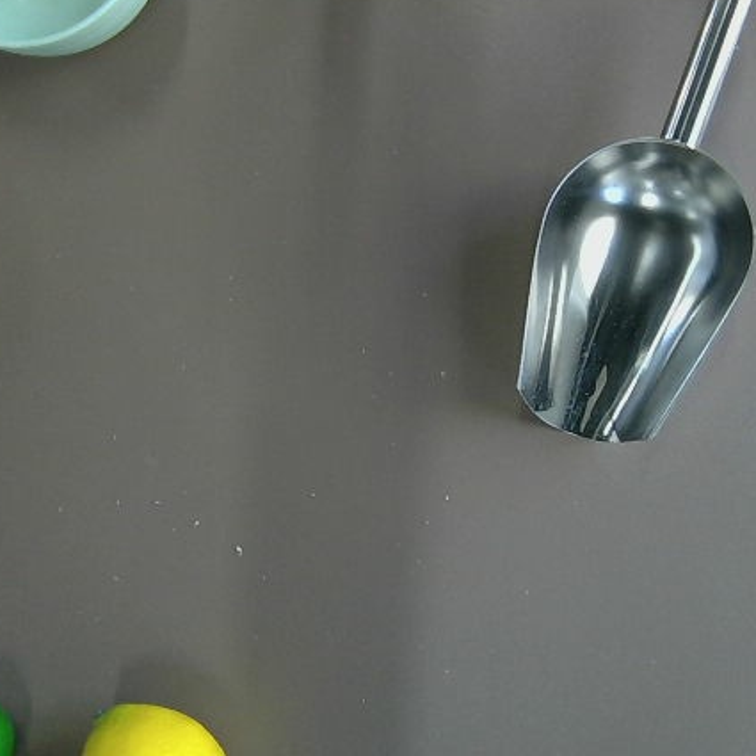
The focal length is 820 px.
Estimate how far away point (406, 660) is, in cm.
42.4
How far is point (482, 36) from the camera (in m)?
0.442
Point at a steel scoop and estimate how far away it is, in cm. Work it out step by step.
Pixel: (634, 312)
Endpoints: (596, 153), (753, 237)
Size in the image = √((753 - 596)² + (237 - 153)²) = 178 px
Real size ≈ 8.2 cm
Depth = focal length · real size / size in the image = 820 · 8.2 / 178 = 37.8 cm
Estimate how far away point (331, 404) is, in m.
0.437
